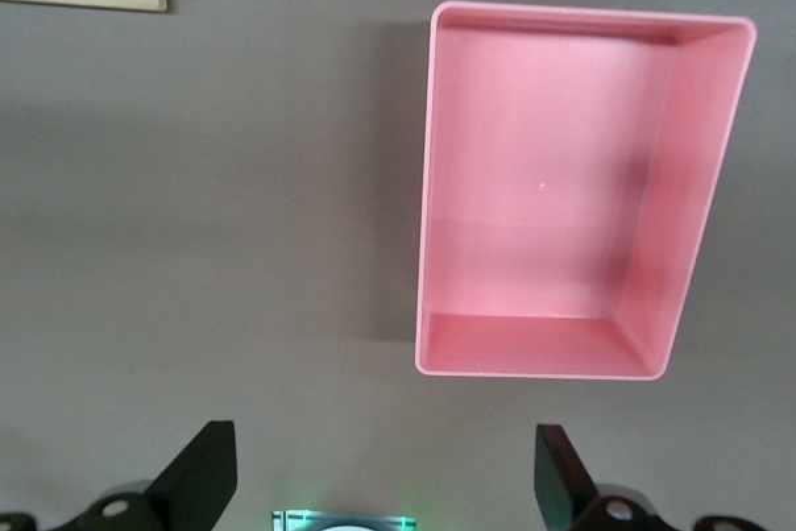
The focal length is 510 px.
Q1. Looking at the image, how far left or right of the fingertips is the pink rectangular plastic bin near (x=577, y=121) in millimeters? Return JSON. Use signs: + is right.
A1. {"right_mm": 162}

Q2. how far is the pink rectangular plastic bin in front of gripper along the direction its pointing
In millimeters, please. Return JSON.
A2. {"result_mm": 345}

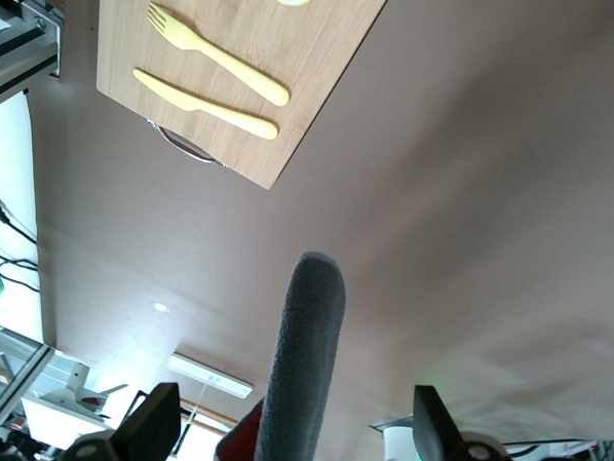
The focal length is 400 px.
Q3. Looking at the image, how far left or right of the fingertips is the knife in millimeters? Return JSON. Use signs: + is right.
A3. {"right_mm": -149}

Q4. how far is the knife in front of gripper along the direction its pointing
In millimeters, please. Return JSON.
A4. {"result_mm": 318}

